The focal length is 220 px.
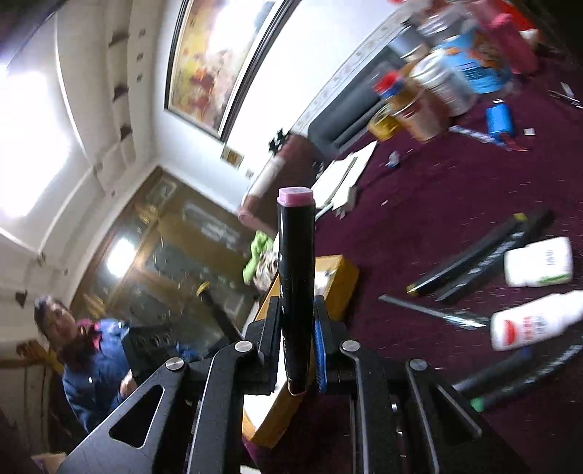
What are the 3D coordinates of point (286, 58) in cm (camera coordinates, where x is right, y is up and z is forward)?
(-5.0, 143.5, 125.6)

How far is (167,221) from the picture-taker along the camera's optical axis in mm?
3027

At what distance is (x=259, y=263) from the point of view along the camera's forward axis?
243.2 cm

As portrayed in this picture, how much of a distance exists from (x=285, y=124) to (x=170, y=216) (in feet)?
7.468

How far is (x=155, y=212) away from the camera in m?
2.960

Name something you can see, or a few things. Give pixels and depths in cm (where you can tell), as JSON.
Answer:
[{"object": "blue battery pack", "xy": [500, 120]}, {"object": "thin dark pen", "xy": [430, 310], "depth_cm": 18.1}, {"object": "dark red cloth", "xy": [456, 204], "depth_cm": 21.0}]

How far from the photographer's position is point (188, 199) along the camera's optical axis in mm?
3256

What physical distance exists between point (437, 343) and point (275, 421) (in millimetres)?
218

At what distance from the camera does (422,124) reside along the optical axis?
11.31 inches

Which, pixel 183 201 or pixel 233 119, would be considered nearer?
pixel 233 119

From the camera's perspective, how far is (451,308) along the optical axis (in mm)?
161

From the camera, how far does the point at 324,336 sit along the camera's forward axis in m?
0.080

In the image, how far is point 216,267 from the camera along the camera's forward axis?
323.0 centimetres

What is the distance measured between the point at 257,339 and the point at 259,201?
1501 millimetres

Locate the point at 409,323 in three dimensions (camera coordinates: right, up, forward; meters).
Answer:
(0.117, -0.077, 0.195)

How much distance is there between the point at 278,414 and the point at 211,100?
2.475 m

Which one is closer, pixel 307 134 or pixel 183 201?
pixel 307 134
